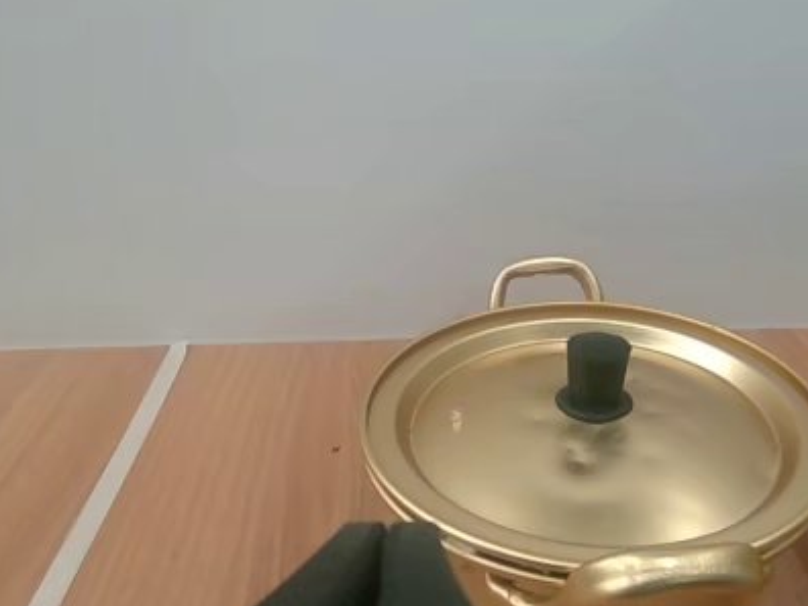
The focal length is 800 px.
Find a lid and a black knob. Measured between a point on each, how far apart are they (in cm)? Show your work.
Lid: at (562, 433), depth ≈ 27.5 cm
Black knob: at (594, 396), depth ≈ 28.1 cm
Gap in the image plane ≈ 1.7 cm
Depth gap = 28.1 - 27.5 = 0.6 cm
Straight-line distance = √(gap in the image plane² + depth gap²) = √(1.7² + 0.6²) = 1.8 cm
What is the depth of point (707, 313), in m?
0.503
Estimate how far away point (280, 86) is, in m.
0.417
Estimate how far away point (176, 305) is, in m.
0.476
